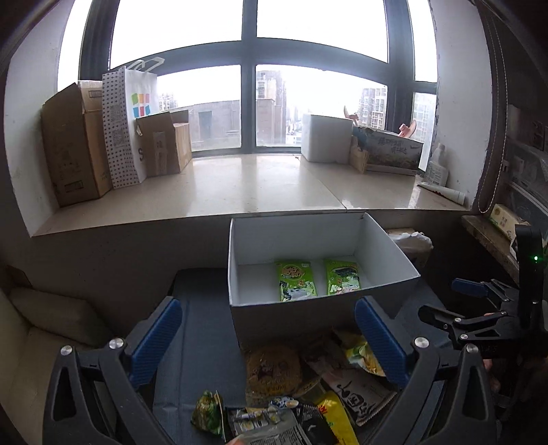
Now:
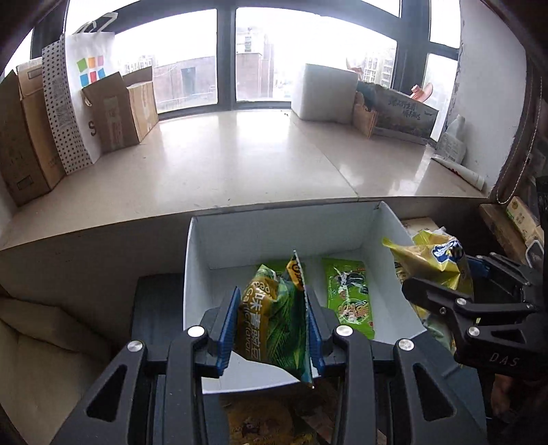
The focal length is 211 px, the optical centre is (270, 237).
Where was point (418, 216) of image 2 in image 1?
[401, 226]
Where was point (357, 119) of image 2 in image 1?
[352, 159]
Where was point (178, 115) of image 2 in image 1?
[208, 155]
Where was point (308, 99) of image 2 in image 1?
[313, 144]
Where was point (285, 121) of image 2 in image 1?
[296, 163]
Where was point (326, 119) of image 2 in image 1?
[329, 160]
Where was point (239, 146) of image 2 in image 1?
[261, 179]
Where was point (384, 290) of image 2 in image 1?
[373, 281]
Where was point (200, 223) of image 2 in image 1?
[237, 223]
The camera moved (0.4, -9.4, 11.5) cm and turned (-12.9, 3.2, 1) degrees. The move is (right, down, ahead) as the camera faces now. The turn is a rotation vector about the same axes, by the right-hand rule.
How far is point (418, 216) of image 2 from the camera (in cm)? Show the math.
In image 1: (401, 226)
Lens distortion: too large to triangulate
Estimated depth ≈ 34.7 cm
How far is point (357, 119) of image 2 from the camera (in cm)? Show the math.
In image 1: (352, 159)
Lens distortion: too large to triangulate
Estimated depth ≈ 51.5 cm
